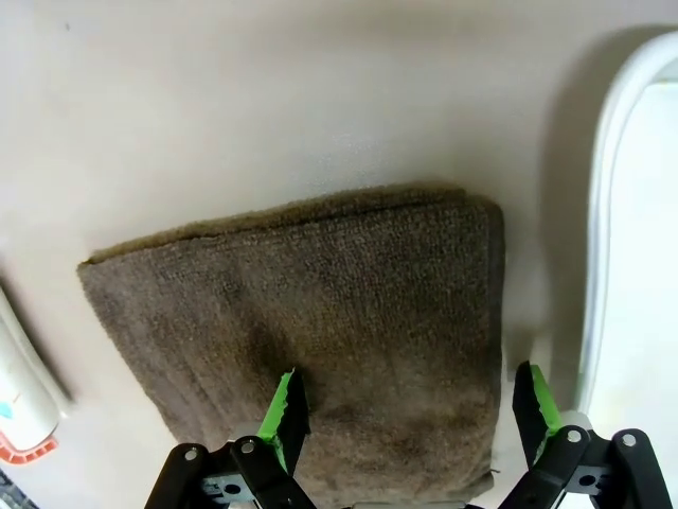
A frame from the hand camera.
deeper object, the folded brown cloth at (307, 308) vs the surface at (295, 444):
the folded brown cloth at (307, 308)
the table at (265, 95) distance from viewpoint:
112 mm
range to the tray at (604, 212):
106 mm
viewer distance to the surface at (390, 193):
116 mm
